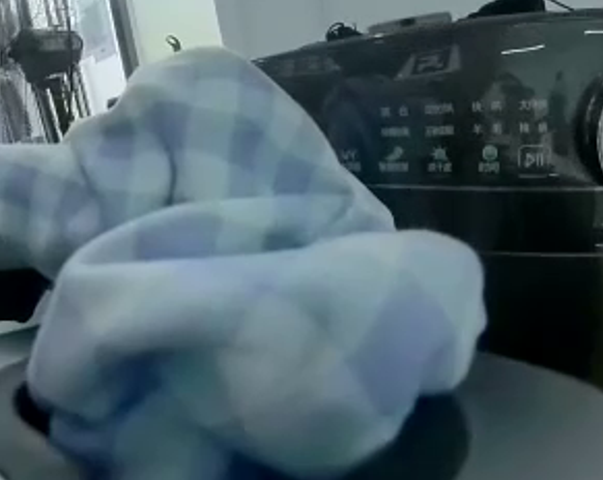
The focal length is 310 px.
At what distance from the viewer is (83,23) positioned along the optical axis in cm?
147.7

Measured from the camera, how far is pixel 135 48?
1.416 m

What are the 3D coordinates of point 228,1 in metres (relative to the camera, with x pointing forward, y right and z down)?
(0.840, -0.205, -0.805)

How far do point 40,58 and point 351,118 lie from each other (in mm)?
898

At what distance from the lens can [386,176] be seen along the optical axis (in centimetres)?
20.3

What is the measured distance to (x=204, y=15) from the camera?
118.3 cm

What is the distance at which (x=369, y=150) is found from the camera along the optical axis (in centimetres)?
19.9

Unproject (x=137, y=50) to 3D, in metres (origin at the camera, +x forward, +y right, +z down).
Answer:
(1.427, -0.927, -1.103)

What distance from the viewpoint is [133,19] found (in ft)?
4.374

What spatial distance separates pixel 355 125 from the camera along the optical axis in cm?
19.5

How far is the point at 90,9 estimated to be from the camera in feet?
4.577

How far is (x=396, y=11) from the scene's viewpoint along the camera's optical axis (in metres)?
0.723

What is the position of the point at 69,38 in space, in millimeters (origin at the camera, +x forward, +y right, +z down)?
(571, -616, -538)
